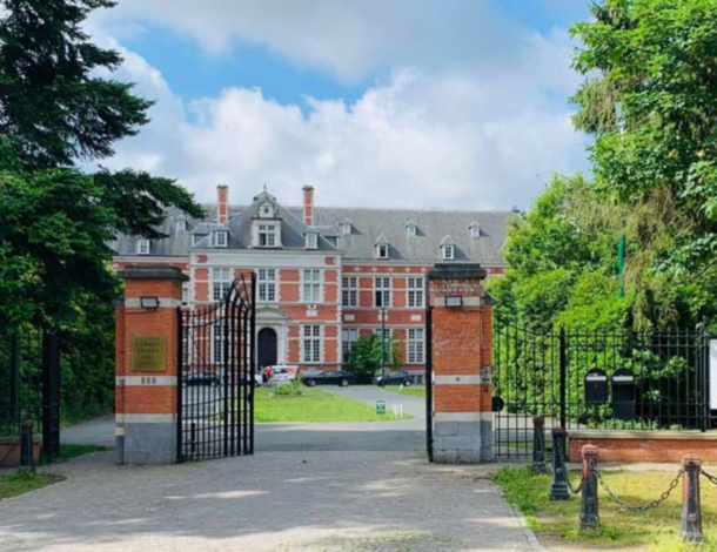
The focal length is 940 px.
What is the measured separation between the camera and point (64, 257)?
49.1 feet

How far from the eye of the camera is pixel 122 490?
12797 millimetres

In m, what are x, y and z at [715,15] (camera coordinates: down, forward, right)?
(-3.78, 13.59, 5.18)

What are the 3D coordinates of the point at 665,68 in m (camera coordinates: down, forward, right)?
(-3.17, 14.32, 4.70)

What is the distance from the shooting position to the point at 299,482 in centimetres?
1340

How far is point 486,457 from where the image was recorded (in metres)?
15.4

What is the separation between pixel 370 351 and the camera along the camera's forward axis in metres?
67.6

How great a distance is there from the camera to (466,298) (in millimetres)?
15289

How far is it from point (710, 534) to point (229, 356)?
36.1ft

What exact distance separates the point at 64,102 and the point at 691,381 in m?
14.4

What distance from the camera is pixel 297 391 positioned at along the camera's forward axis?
45.3 metres

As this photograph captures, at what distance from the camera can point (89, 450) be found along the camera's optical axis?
18.5 m

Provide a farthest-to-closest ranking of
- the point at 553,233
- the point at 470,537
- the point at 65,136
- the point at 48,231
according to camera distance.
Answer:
the point at 553,233 → the point at 65,136 → the point at 48,231 → the point at 470,537

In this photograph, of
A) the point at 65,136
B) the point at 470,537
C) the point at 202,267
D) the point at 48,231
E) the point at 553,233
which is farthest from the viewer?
the point at 202,267

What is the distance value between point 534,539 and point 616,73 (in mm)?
9209

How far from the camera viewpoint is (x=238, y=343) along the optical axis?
17.0 m

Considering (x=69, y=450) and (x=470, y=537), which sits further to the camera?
(x=69, y=450)

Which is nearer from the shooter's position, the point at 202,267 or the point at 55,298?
the point at 55,298

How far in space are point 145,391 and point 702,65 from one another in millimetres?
10285

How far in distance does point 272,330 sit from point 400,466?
2052 inches

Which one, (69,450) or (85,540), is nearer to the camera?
(85,540)

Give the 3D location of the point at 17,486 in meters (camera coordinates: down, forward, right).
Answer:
(2.98, 13.22, -4.82)

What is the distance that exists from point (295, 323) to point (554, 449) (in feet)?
182
